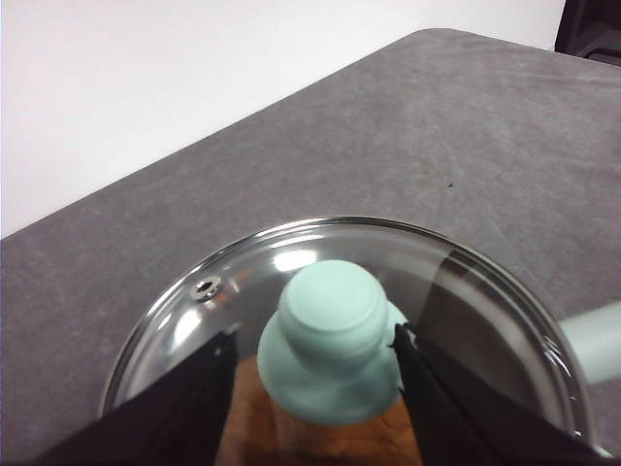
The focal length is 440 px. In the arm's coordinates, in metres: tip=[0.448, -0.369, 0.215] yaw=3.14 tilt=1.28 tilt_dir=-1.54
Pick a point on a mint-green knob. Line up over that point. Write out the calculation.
Mint-green knob: at (330, 331)
Spot straight below the gripper: (321, 339)
Offset right in the image ≈ 0.004 m
Offset up in the image ≈ -0.004 m
Image right, in the arm's axes = (cos(yaw), sin(yaw)) = (cos(3.14), sin(3.14)) = (-1.000, 0.002)
Image up, in the arm's axes = (-sin(yaw), cos(yaw)) = (-0.002, -1.000)
Move = offset right × image right + offset up × image up = 0.004 × (-1.000, 0.002) + (-0.004) × (-0.002, -1.000) = (-0.004, 0.004) m
Target = tip + move = (0.448, -0.369) + (-0.004, 0.004) = (0.444, -0.365) m
Length of the move = √((-0.004)² + 0.004²) = 0.006 m
Lined up to begin with (within 0.02 m)? 0.006 < 0.02, so yes
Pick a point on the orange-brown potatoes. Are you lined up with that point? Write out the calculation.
Orange-brown potatoes: at (247, 409)
Spot straight below the gripper: (321, 339)
Offset right in the image ≈ -0.030 m
Offset up in the image ≈ 0.004 m
Image right, in the arm's axes = (cos(yaw), sin(yaw)) = (cos(3.14), sin(3.14)) = (-1.000, 0.002)
Image up, in the arm's axes = (-sin(yaw), cos(yaw)) = (-0.002, -1.000)
Move = offset right × image right + offset up × image up = -0.030 × (-1.000, 0.002) + 0.004 × (-0.002, -1.000) = (0.030, -0.004) m
Target = tip + move = (0.448, -0.369) + (0.030, -0.004) = (0.478, -0.373) m
Length of the move = √(0.030² + (-0.004)²) = 0.030 m
Lined up (within 0.02 m)? 0.030 ≥ 0.02, so no
